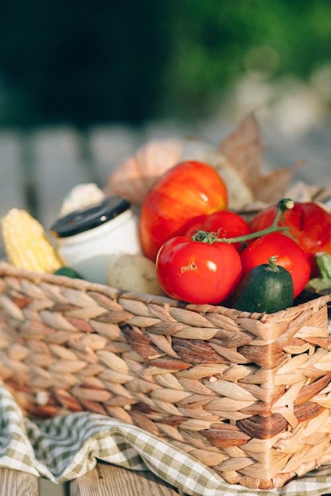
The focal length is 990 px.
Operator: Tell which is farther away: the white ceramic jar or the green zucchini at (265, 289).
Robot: white ceramic jar
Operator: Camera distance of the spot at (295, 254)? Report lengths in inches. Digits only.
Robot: 31.2
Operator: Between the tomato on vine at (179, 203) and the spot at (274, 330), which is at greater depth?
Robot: tomato on vine at (179, 203)
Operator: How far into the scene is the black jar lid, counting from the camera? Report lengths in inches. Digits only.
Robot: 35.8
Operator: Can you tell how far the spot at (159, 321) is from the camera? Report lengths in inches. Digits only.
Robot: 30.9
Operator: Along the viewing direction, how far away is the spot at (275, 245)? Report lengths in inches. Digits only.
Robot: 31.2
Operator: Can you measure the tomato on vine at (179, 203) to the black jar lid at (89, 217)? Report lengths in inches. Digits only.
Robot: 3.3
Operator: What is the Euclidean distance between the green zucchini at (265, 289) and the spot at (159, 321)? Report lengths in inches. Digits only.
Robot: 3.6
